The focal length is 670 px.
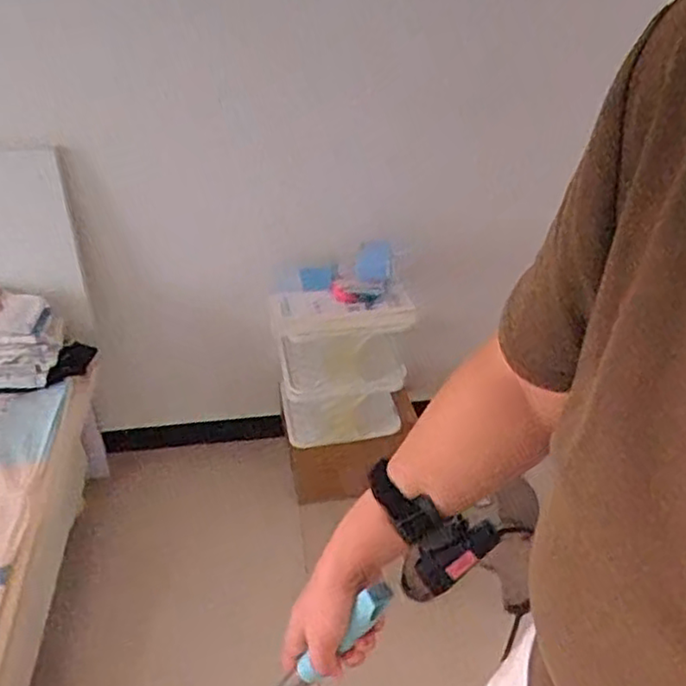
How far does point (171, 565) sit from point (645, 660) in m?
1.462

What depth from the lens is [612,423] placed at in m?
0.248

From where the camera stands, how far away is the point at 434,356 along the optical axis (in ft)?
4.891

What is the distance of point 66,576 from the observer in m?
1.445

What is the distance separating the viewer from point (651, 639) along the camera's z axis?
0.737 feet

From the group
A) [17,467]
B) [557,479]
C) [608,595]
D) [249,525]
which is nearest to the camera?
[608,595]

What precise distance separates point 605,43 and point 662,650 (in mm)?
1460

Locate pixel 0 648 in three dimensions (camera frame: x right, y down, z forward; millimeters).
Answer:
(-485, 432, 952)

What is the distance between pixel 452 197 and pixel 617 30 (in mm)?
472

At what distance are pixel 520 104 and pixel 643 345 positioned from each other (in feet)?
4.007

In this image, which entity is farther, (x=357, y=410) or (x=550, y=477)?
(x=357, y=410)

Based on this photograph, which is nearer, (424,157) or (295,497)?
(424,157)

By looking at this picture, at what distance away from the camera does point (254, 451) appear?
184.8cm

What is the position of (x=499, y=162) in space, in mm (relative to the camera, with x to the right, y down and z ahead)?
(354, -407, 1521)

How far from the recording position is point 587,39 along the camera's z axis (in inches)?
53.94

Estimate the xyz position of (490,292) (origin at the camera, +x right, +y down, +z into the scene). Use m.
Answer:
(0.327, -0.112, 1.494)

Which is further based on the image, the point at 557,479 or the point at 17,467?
the point at 17,467

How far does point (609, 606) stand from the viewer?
24.1 cm

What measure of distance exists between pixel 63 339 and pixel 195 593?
64.9 centimetres

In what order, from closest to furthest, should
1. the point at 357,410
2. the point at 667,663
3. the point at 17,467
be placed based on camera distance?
1. the point at 667,663
2. the point at 17,467
3. the point at 357,410

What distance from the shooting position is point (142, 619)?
1.477 m

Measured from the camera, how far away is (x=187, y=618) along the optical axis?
151.3 centimetres

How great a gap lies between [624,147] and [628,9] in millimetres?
1371
